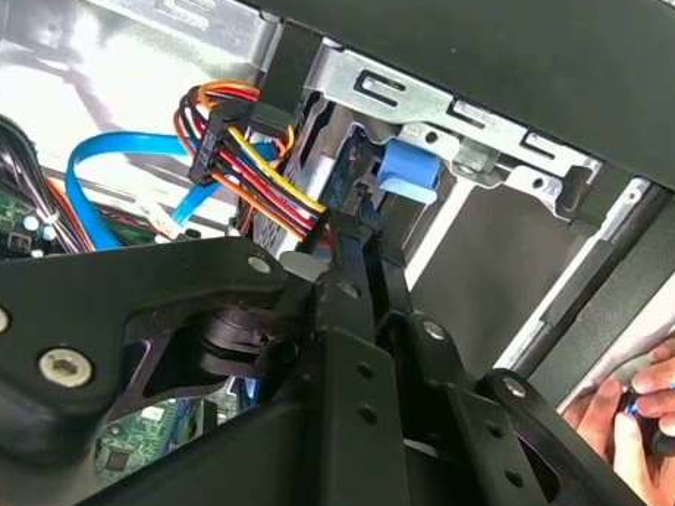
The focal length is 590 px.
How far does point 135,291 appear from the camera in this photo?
8.6 centimetres

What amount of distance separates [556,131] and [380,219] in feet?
0.18

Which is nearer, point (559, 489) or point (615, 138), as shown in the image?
point (559, 489)

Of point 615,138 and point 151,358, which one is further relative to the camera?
point 615,138

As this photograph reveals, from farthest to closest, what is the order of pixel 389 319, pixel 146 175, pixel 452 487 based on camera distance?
pixel 146 175 > pixel 389 319 > pixel 452 487

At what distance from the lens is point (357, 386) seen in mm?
86

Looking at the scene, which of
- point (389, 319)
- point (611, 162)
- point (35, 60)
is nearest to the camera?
point (389, 319)

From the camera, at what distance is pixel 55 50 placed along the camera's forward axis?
0.925 ft

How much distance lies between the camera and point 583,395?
17.78 inches

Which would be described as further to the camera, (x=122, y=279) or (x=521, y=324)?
(x=521, y=324)

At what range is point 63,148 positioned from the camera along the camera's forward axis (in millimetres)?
306

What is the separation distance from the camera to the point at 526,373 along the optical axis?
189 mm

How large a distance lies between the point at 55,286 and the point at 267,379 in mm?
48

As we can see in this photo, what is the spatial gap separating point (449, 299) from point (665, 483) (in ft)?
0.98

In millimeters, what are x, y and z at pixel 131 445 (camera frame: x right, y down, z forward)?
(-146, 136, 398)

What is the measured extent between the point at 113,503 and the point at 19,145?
21.2 centimetres

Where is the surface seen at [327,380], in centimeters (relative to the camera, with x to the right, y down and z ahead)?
(-0.1, 1.9, 8.4)

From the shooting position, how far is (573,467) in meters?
0.10

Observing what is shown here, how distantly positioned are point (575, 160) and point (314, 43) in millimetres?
75

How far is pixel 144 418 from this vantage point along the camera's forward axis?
38.8 centimetres

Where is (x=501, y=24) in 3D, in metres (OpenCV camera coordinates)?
(0.036, -0.050, 0.132)

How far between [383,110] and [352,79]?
0.01m

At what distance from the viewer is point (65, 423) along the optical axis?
0.06m
